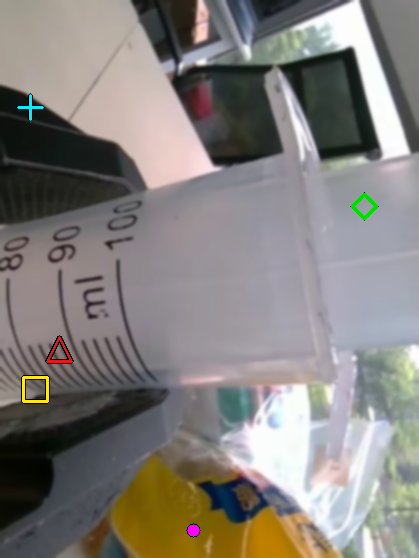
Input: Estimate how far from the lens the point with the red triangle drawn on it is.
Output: 79 millimetres
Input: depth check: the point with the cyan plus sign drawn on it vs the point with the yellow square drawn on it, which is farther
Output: The point with the yellow square drawn on it
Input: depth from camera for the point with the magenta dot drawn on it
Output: 283 millimetres
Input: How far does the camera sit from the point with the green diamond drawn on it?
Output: 70 millimetres
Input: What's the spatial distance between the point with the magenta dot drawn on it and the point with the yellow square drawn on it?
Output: 226 millimetres
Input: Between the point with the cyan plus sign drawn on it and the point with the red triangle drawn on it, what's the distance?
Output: 36 millimetres
